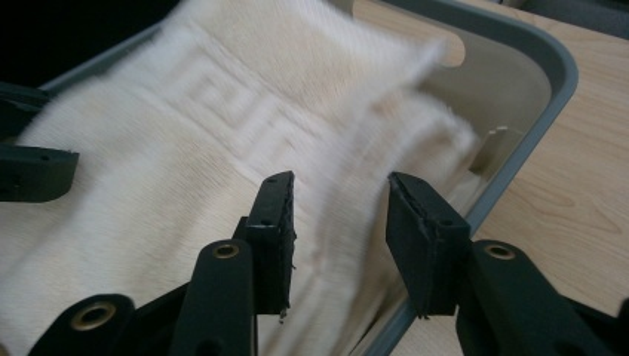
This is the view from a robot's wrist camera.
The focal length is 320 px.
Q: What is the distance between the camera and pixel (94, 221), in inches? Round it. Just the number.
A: 5
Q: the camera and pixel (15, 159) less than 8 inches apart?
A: Yes
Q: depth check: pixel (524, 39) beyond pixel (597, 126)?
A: No
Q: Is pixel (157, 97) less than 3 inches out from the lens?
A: No
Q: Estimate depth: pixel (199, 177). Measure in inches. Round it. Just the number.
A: 6
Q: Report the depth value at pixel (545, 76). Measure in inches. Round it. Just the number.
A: 6
